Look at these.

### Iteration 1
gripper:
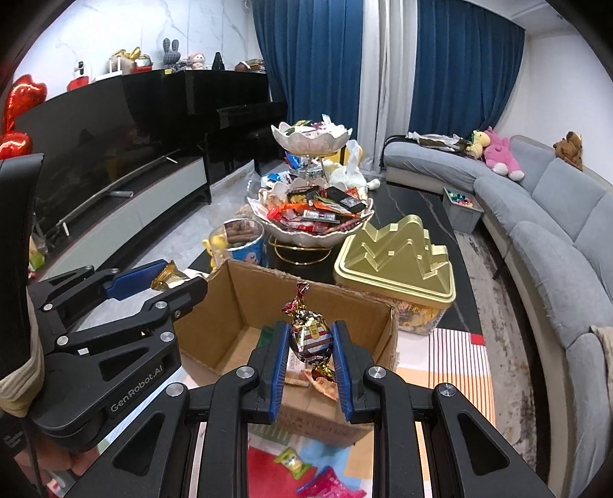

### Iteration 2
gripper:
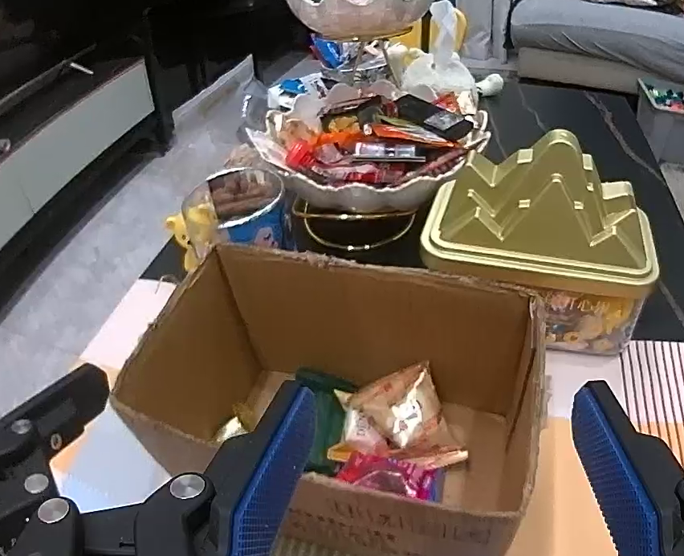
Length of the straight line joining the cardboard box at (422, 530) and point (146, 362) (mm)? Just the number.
189

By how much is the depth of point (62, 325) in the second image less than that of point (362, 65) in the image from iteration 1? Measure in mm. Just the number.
554

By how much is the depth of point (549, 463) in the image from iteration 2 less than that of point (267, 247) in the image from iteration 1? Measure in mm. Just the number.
231

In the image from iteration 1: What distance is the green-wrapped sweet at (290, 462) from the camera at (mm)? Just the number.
220

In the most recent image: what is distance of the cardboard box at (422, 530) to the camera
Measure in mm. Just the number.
227

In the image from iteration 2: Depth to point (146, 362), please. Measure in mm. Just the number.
294

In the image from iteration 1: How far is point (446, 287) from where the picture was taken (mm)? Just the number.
327

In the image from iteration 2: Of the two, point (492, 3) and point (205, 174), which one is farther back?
point (492, 3)

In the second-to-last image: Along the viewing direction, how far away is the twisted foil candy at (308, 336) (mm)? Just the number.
112

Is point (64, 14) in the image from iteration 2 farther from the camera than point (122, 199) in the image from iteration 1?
Yes

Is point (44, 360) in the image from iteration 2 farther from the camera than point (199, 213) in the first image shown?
No

